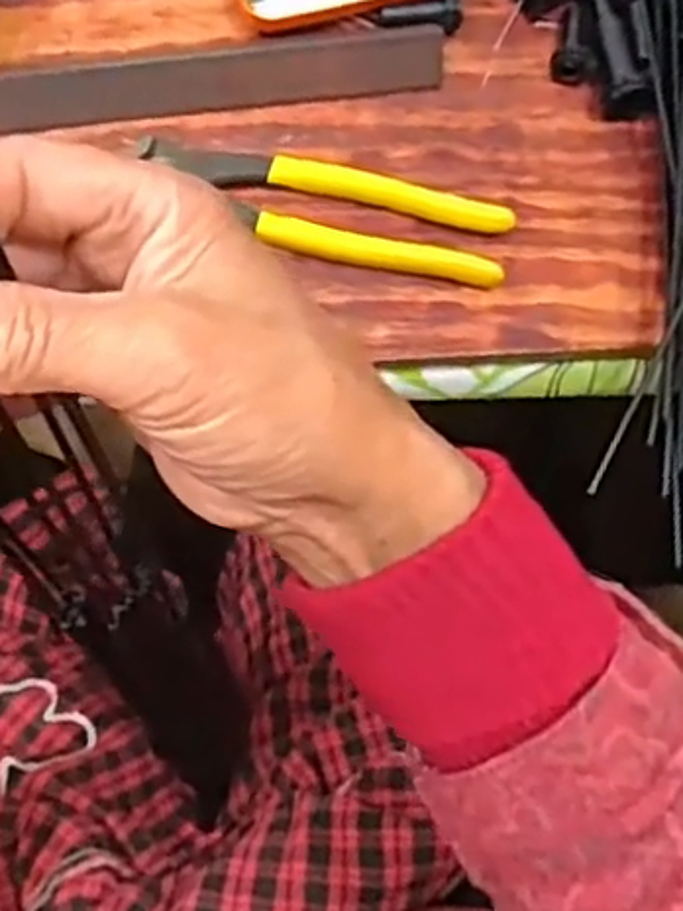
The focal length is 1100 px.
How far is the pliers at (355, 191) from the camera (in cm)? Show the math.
Edges: (136, 152), (504, 234)
True size parallel to the image plane ≈ 16.5 cm
Size in the image = √((504 - 136)² + (234 - 152)²) = 377 px
Distance = focal length × true size / size in the image = 1100 × 16.5 / 377 = 48.1 cm
